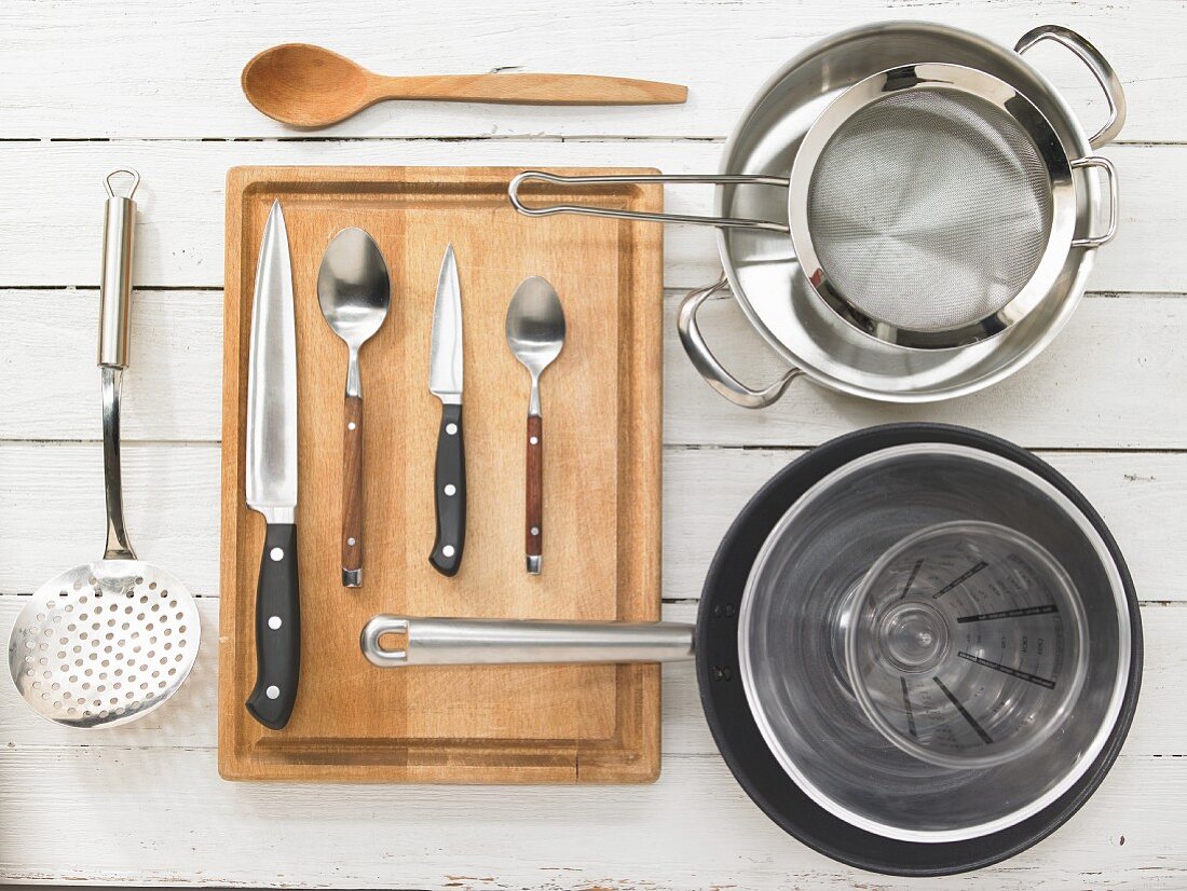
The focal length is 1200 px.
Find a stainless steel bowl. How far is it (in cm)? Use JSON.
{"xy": [823, 618], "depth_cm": 65.2}
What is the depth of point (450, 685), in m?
0.702
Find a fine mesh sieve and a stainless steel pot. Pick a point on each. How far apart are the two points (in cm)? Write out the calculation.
Fine mesh sieve: at (906, 210), depth: about 69.4 cm
Stainless steel pot: at (795, 265), depth: about 70.8 cm
Difference across the image: about 6.9 cm
Depth difference = 70.8 - 69.4 = 1.4 cm
Distance = sqrt(difference across the image^2 + depth difference^2) = sqrt(6.9^2 + 1.4^2) = 7.0 cm
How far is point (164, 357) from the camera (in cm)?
72.3
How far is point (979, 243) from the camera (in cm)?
69.3
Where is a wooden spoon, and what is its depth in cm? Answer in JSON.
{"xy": [359, 86], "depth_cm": 71.8}
